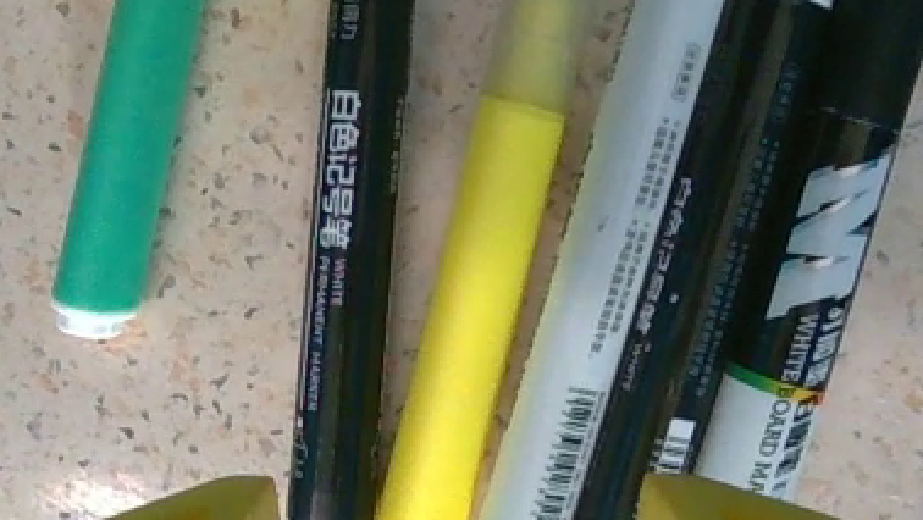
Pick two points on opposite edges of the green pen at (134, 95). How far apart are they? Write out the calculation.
Actual span: about 1.5 cm
Opposite edges: (98, 88), (184, 106)
Span in the image = sqrt((184 - 98)^2 + (106 - 88)^2) = 88 px
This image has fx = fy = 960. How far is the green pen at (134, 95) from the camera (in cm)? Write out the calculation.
Depth = focal length * actual span / span in the image = 960 * 1.5 / 88 = 16.4 cm
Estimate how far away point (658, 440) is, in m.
0.152
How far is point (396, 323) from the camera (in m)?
0.173
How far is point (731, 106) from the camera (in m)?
0.151
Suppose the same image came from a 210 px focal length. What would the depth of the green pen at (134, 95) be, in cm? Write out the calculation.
Depth = focal length * actual span / span in the image = 210 * 1.5 / 88 = 3.6 cm
